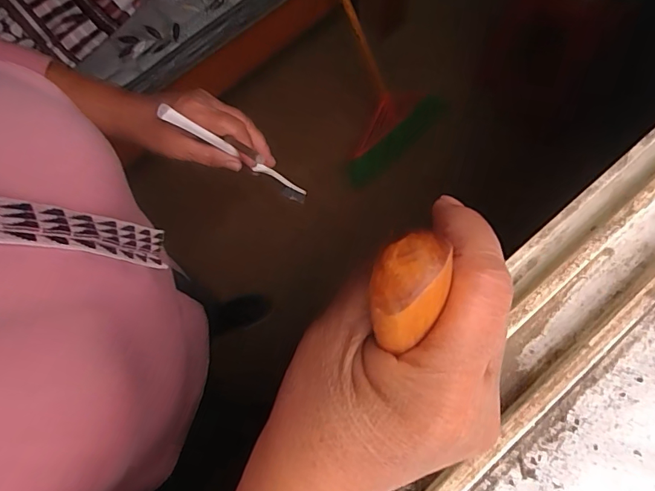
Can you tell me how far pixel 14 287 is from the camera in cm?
22.1

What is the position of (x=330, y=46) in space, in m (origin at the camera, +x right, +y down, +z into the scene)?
(0.009, -0.577, 1.350)

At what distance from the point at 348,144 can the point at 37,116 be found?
1.185 meters

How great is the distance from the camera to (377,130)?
1389 mm

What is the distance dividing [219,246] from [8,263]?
1.419 meters

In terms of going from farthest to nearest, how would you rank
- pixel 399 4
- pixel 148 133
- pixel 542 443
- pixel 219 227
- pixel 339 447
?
pixel 219 227
pixel 399 4
pixel 148 133
pixel 542 443
pixel 339 447

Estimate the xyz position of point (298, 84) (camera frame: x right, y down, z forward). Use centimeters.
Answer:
(-8.4, -48.0, 139.1)

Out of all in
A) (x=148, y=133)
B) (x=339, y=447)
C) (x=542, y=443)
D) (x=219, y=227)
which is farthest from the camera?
(x=219, y=227)

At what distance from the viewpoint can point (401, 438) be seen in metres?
0.129

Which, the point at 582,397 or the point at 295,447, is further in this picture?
the point at 582,397

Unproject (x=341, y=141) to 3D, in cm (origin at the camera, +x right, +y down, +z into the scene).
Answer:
(4.5, -31.8, 141.2)

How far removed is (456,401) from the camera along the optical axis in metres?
0.124

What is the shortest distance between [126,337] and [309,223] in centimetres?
132.6

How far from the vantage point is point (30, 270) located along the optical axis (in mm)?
230

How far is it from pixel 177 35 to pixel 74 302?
90.4 centimetres

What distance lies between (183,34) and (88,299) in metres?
0.896

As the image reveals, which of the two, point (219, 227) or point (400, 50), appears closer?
point (400, 50)

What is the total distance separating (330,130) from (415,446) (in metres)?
1.348

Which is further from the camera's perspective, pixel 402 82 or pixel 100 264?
pixel 402 82

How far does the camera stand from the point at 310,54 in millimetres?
1366

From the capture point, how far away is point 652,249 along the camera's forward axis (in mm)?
311

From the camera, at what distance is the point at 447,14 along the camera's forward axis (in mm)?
1414

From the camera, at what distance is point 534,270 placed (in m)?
0.316
